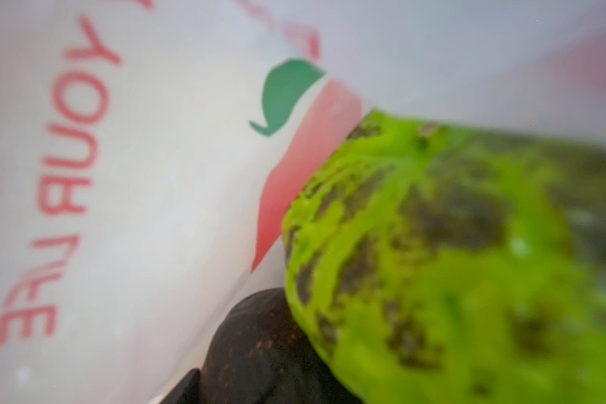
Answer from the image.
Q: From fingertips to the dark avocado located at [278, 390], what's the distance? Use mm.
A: That's about 34 millimeters.
